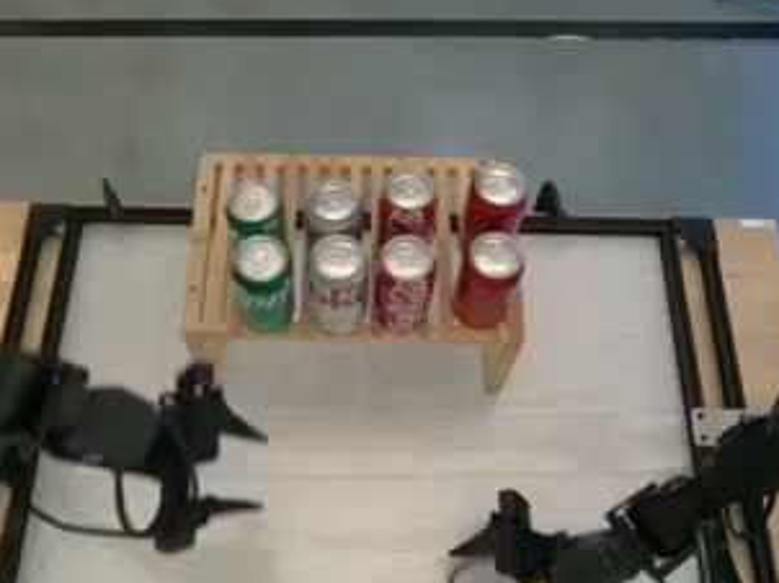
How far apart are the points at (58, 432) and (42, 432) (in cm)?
1.2
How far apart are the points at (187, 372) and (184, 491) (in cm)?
11.7
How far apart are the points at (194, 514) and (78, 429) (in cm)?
14.6
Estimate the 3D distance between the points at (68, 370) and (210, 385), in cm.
14.0
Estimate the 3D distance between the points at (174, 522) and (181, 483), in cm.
4.7
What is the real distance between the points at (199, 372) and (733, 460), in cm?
50.0
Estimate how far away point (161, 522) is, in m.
0.750
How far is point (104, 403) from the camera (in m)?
0.653
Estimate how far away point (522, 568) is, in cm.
83.6
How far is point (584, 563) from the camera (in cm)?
78.7
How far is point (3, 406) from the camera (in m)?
0.678
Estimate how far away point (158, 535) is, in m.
0.747
